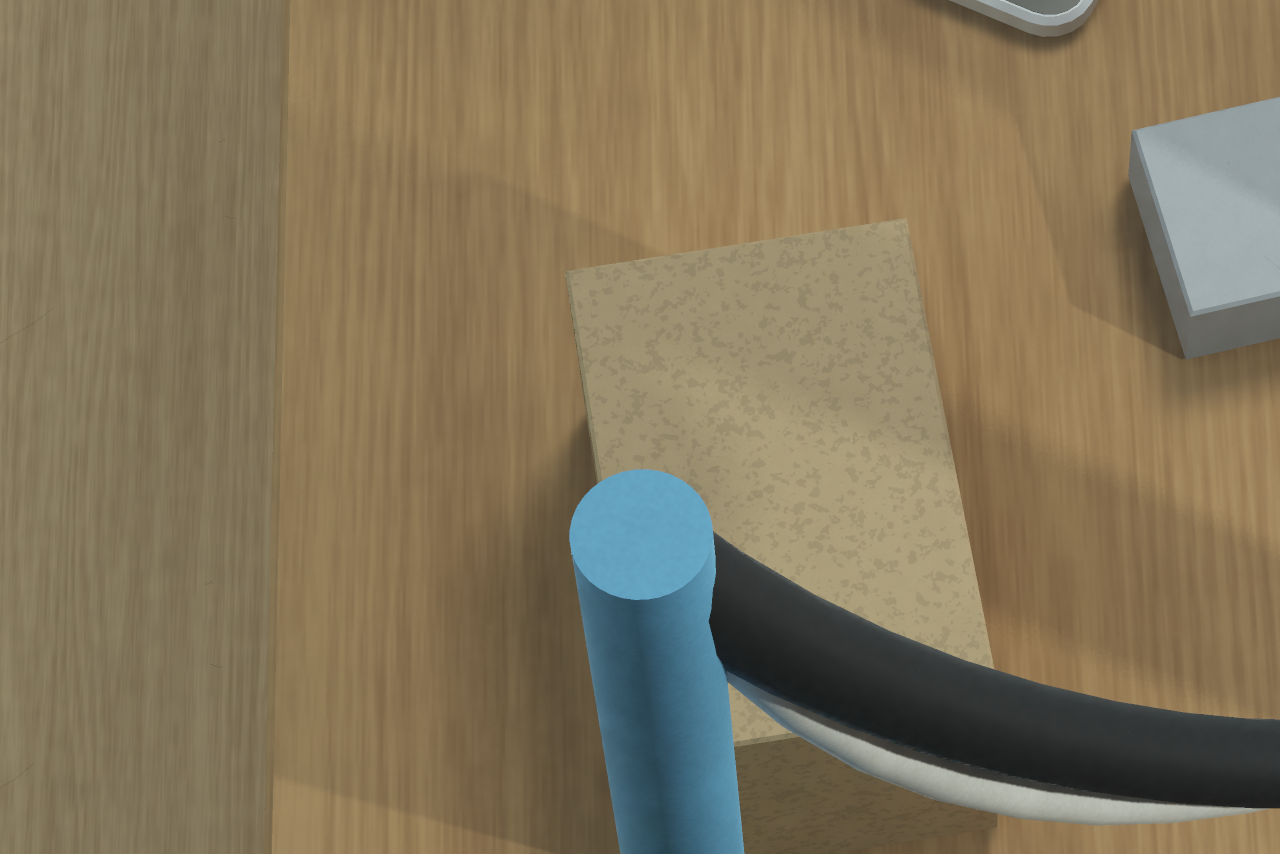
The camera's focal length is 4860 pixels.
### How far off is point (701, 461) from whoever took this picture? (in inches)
about 38.9 in

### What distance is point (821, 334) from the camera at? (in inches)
about 39.3 in

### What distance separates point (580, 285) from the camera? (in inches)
about 39.6 in

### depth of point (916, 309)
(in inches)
about 39.3 in

